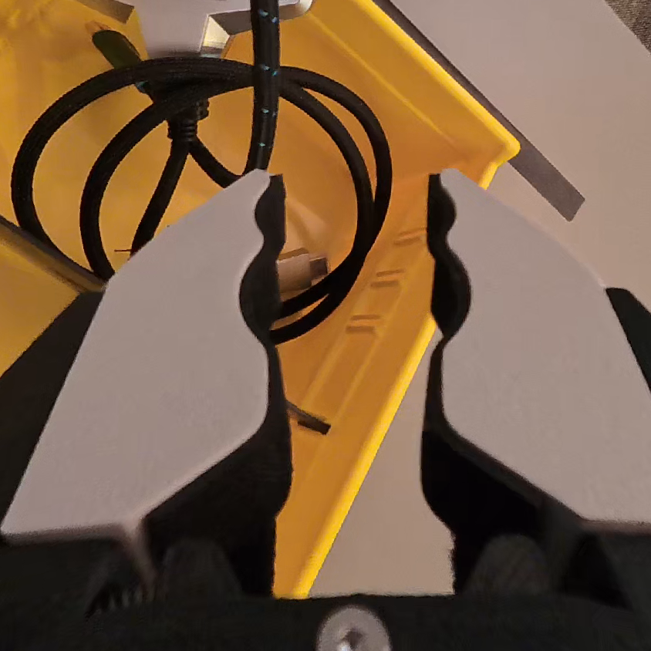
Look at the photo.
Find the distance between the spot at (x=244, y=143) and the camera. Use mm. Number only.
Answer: 310
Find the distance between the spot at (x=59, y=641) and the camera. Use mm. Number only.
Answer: 58
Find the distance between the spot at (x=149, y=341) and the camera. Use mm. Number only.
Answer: 89
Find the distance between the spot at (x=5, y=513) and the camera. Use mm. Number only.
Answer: 71
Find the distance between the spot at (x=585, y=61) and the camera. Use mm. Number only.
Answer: 417
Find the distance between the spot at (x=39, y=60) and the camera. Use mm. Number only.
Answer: 271
